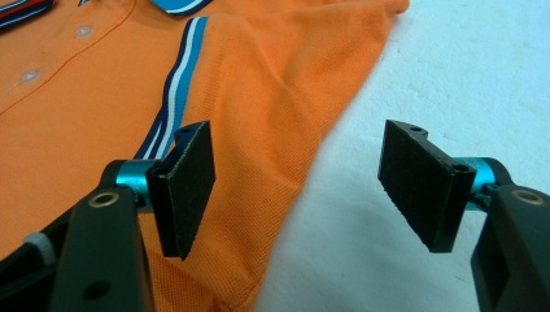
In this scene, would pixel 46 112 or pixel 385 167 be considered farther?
pixel 46 112

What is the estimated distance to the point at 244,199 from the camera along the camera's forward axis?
114 mm

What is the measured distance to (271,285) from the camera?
0.104 metres

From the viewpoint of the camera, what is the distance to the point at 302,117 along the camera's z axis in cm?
13.2

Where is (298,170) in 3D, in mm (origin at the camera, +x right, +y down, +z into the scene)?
(11, 6, 120)

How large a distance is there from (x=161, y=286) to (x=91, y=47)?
181 mm

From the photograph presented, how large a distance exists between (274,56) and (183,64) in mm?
51

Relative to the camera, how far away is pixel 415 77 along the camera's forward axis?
0.146 meters

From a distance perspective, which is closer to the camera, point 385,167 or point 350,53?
point 385,167

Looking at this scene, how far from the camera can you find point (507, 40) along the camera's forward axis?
150 millimetres

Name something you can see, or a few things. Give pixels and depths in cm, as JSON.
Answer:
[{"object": "shirt", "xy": [260, 78], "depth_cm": 15.1}]

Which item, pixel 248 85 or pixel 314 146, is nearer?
pixel 314 146

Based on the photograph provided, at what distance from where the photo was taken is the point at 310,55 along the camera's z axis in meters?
0.149

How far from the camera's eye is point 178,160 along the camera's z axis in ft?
0.223

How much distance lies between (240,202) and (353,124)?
0.217ft

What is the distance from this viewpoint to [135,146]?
0.477 feet

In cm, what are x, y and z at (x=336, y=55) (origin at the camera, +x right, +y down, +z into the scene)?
(3.3, -5.4, 14.9)

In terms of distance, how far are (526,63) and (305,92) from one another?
112 millimetres
